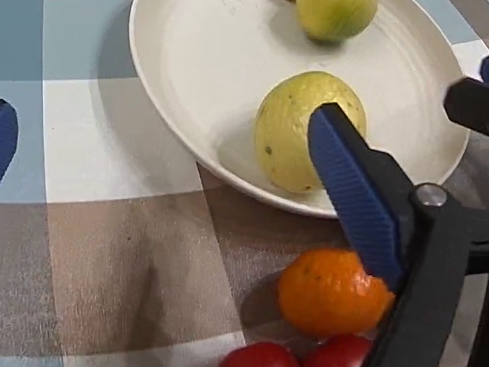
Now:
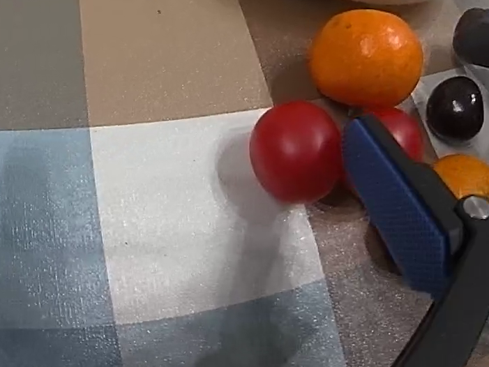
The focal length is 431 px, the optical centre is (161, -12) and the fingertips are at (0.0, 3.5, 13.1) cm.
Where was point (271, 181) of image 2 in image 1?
out of view
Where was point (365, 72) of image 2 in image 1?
[331, 312]
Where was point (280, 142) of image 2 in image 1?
out of view
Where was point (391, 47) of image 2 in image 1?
[358, 293]
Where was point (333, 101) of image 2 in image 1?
[298, 331]
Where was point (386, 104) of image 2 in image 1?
[350, 333]
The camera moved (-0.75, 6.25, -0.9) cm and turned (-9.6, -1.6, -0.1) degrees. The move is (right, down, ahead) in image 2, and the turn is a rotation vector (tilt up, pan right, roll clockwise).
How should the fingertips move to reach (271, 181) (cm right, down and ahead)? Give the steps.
In image 1: out of view, so can't triangulate
Depth by eye: about 11.2 cm
Right of the camera: about 3.1 cm
Down from the camera: about 5.5 cm
Offset = (right, down, depth) - fingertips = (3.1, 5.5, 11.2) - (0.0, 3.5, 13.1) = (3.1, 2.0, -1.9) cm
If I closed now, would that point be between the fingertips? maybe
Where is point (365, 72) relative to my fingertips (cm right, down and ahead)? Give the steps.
In image 1: (331, 312)
Lens distortion: too large to triangulate
Depth by eye: about 12.5 cm
Right of the camera: about 6.5 cm
Down from the camera: about 2.7 cm
Offset = (right, down, depth) - fingertips = (6.5, 2.7, 12.5) - (0.0, 3.5, 13.1) = (6.5, -0.8, -0.6) cm
If I closed now, would that point be between the fingertips? no
